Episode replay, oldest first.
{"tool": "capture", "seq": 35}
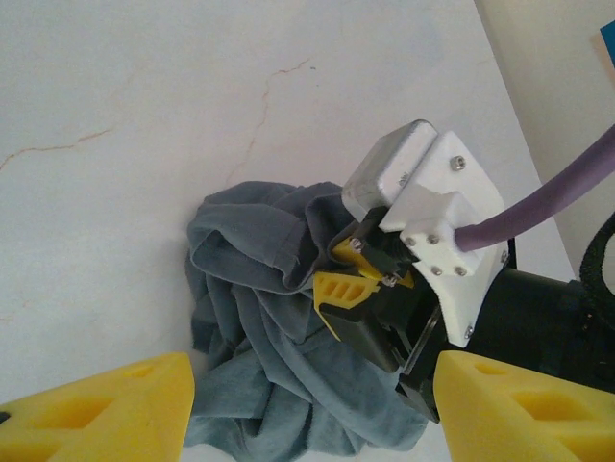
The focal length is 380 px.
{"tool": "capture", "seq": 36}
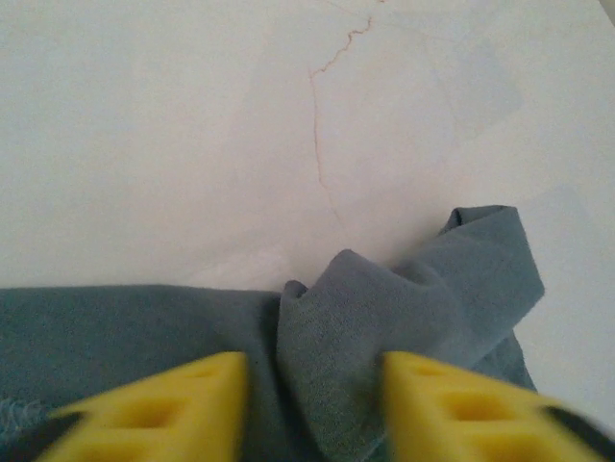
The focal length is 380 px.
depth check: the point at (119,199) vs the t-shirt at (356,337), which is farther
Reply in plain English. Looking at the point at (119,199) and the t-shirt at (356,337), the one further back is the point at (119,199).
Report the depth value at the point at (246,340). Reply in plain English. Measured from the camera, the point at (246,340) is 9.5 cm away.
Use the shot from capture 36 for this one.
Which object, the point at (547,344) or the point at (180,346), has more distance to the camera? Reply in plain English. Comparing the point at (547,344) with the point at (180,346), the object at greater depth is the point at (547,344).
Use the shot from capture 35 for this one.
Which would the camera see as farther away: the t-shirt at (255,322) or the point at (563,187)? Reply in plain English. Looking at the t-shirt at (255,322) and the point at (563,187), the one further back is the t-shirt at (255,322).
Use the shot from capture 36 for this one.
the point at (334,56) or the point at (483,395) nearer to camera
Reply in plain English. Between the point at (334,56) and the point at (483,395), the one closer to the camera is the point at (483,395).
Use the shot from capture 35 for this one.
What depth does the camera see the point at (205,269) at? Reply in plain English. The camera is separated from the point at (205,269) by 25.3 cm.
